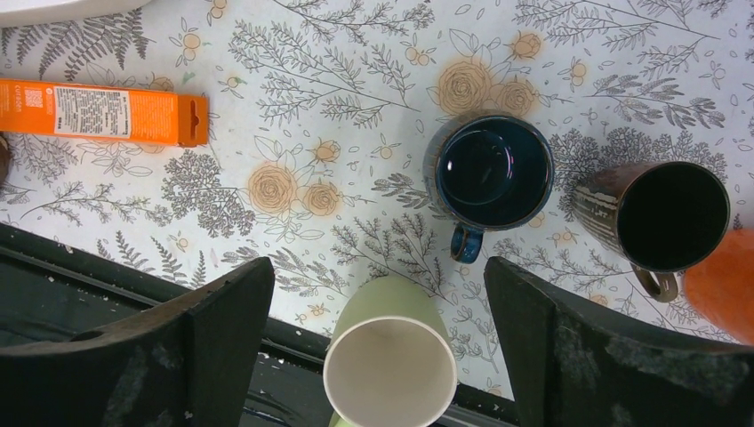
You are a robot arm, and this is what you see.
how much left or right till im lined up with the brown mug at column 662, row 213
I need it in millimetres. Just the number. Count right as positive. 200
Distance of the dark blue mug at column 489, row 172 from the gripper fingertips in millimetres? Just the number. 185
lateral delta fingertips to the pale green mug at column 389, row 369
I need it in millimetres. Just the number. Positive means right. 8
How far past the fingertips, in the pointing direction, is the brown mug at column 662, row 213 in millimetres? Just the number. 93
What advance is still needed to bring the fingertips level with the pale green mug at column 389, row 369 in millimetres? Just the number. 14
